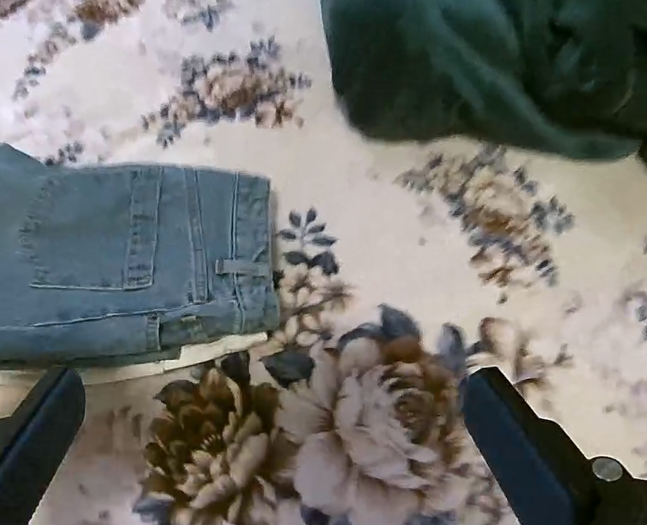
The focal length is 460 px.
Question: depth from camera for the point at 350,44
In cm, please. Format: JSON
Answer: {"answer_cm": 44.2}

Question: What's the depth to the point at 391,151 in cm? Format: JSON
Answer: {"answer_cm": 47.6}

Question: Looking at this photo, what's the depth of the point at 591,67 in cm? Format: JSON
Answer: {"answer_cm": 42.0}

Question: What's the distance from my viewpoint to the point at 502,158 in cm? Format: JSON
Answer: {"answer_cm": 48.9}

Question: How far does the point at 350,44 sit from the point at 264,364 in cm? Format: JSON
Answer: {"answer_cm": 33.3}

Question: If you measured straight from the point at 391,151 to the point at 360,120 with a ruler, what would you get in cm? Format: JSON
Answer: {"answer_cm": 4.8}

